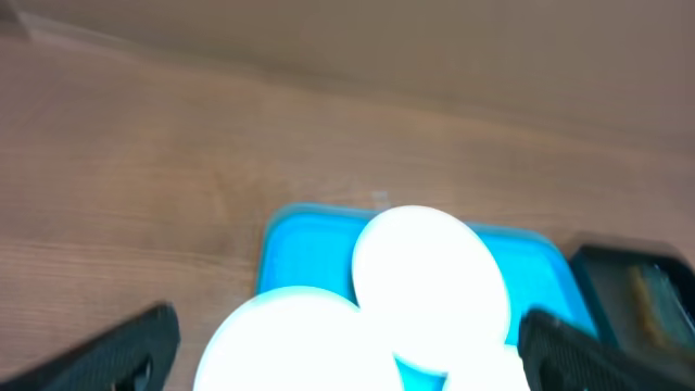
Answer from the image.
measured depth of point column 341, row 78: 65.0 centimeters
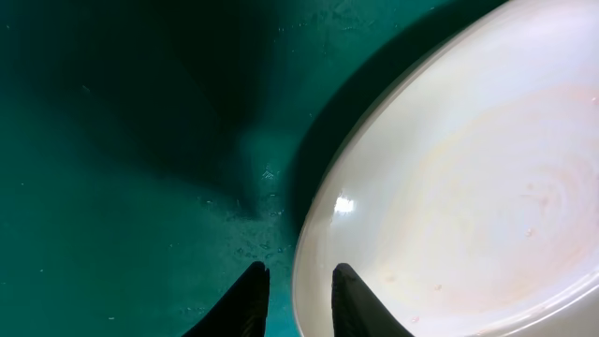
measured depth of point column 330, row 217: 9.8 centimeters
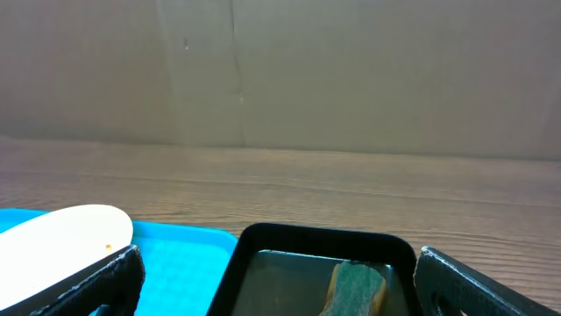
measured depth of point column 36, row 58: 64.4 centimeters
